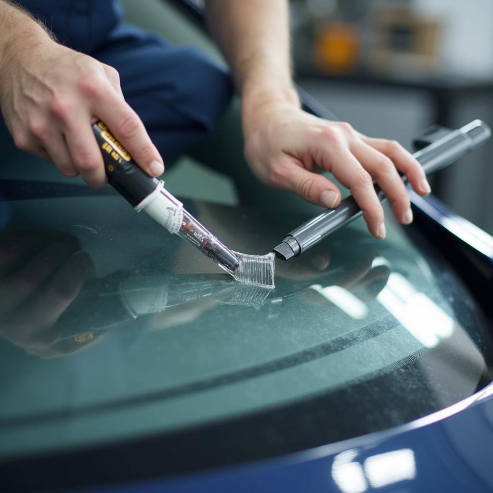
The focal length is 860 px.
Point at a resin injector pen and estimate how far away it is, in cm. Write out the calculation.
Position in the image: (158, 200)
Edge pixels: (93, 130), (234, 272)
Size in the image = √((234 - 93)² + (272 - 130)²) = 200 px
Real size ≈ 17.3 cm
Depth = focal length · real size / size in the image = 860 · 17.3 / 200 = 74.4 cm
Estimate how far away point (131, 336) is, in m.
0.651
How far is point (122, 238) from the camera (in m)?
0.787
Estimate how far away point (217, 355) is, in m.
0.646
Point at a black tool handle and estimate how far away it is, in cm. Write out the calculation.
Position in the image: (123, 167)
Edge pixels: (94, 125), (143, 199)
Size in the image = √((143 - 94)² + (199 - 125)²) = 89 px
Real size ≈ 7.6 cm
Depth = focal length · real size / size in the image = 860 · 7.6 / 89 = 73.4 cm
